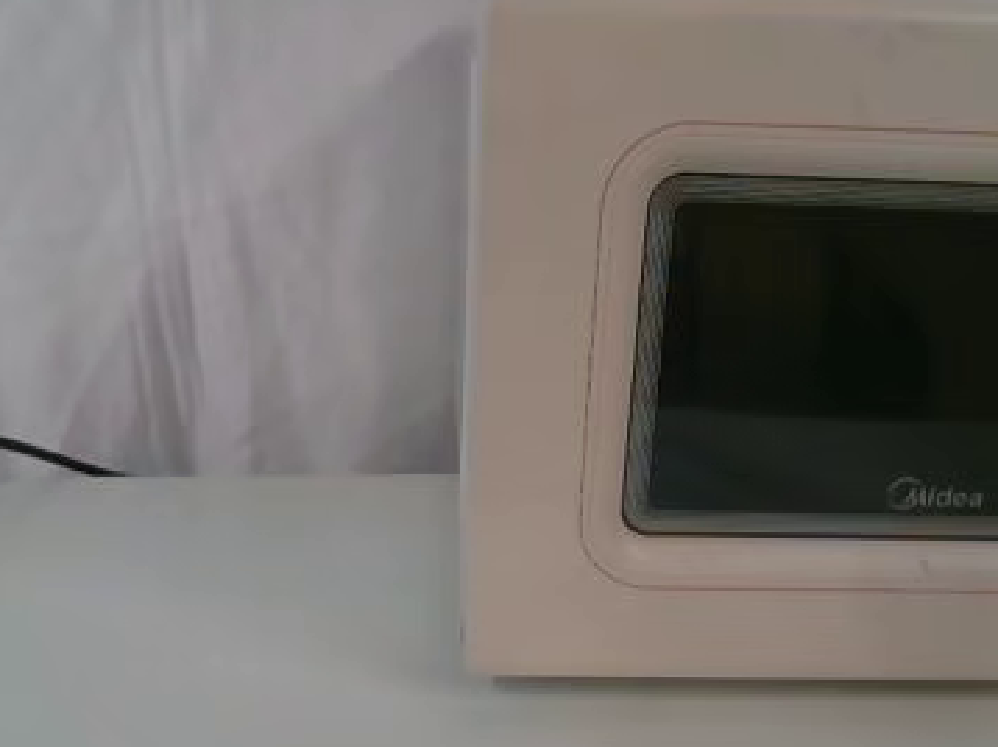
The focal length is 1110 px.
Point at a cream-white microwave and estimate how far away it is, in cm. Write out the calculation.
Pixel: (918, 338)
Opposite edges: (917, 679), (921, 4)
Size in pixels = √((921 − 917)² + (679 − 4)²) = 675 px
Actual size ≈ 24.2 cm
Distance = focal length × actual size ÷ size in pixels = 1110 × 24.2 ÷ 675 = 39.8 cm
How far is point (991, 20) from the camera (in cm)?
32.9
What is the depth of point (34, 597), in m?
0.483
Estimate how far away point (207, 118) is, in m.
0.608
